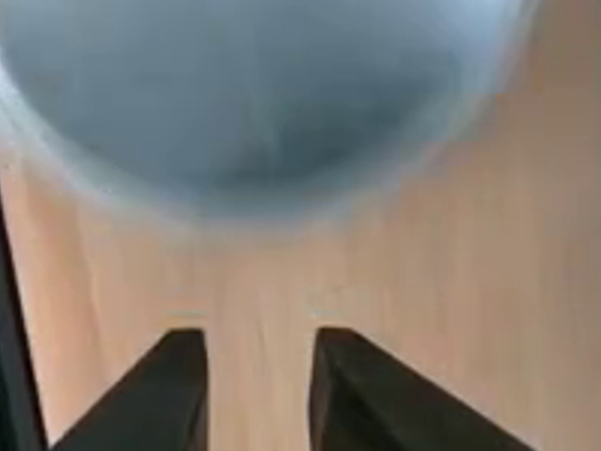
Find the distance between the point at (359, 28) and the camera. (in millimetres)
Roughly 103 mm from the viewpoint.

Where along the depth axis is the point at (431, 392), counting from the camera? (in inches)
The depth is 3.6 in.

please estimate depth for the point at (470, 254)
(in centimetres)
20.1 cm, roughly.

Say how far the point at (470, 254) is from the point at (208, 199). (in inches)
Estimated: 4.1 in.

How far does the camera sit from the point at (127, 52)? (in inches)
Around 4.1 in.

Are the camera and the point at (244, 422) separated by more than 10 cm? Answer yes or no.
Yes.

